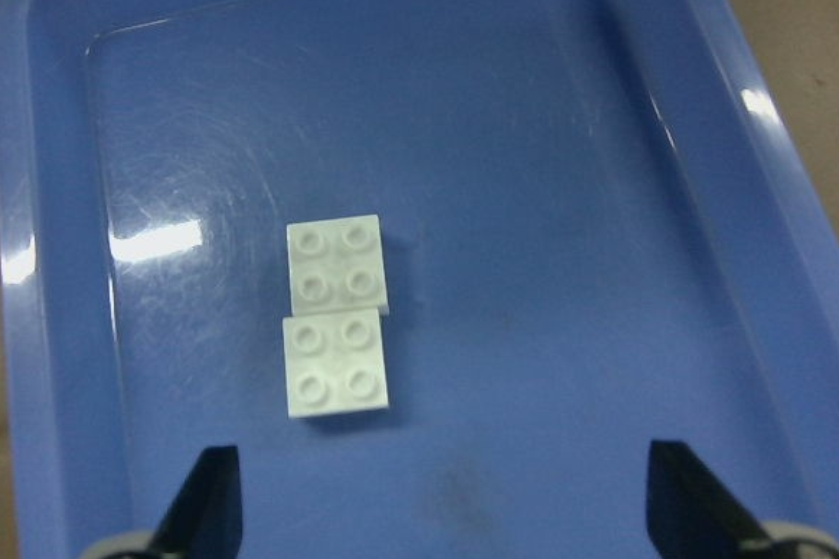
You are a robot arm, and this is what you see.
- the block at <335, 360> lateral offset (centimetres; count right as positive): -3.0
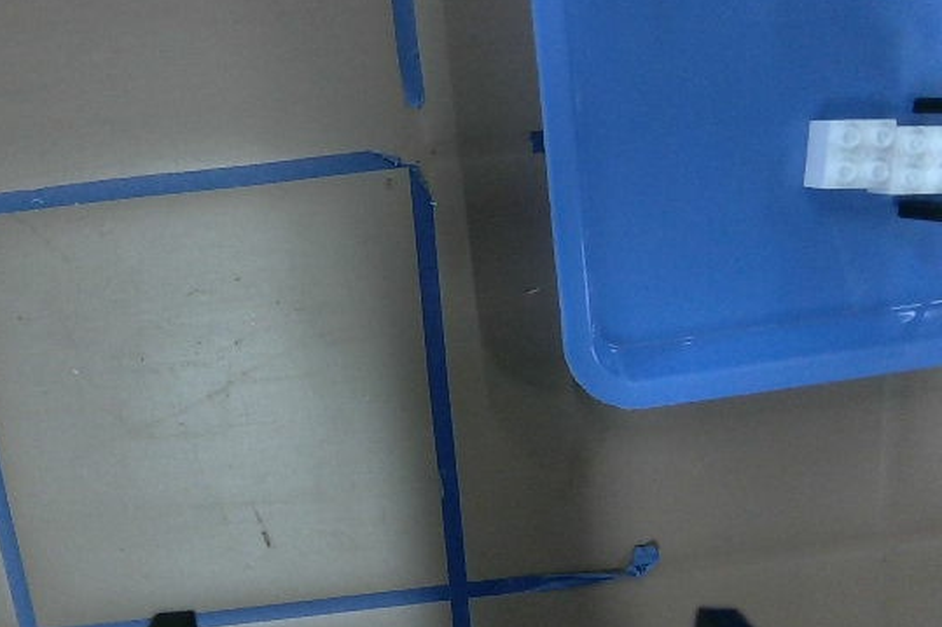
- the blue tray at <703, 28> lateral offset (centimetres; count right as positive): 13.6
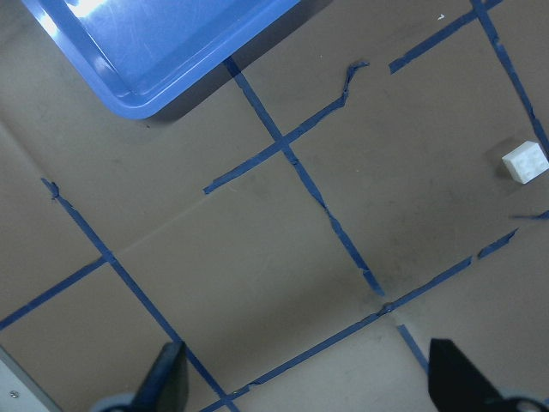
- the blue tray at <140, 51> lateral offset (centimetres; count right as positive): -15.2
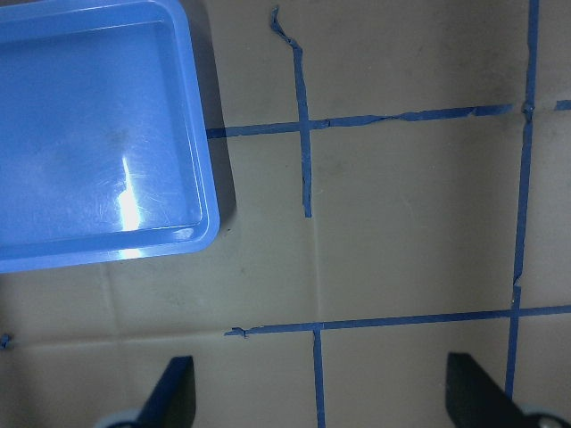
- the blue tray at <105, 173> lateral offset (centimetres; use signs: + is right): -21.4
